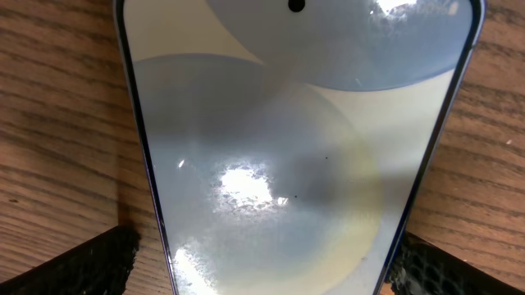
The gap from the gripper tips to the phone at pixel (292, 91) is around 58 mm.
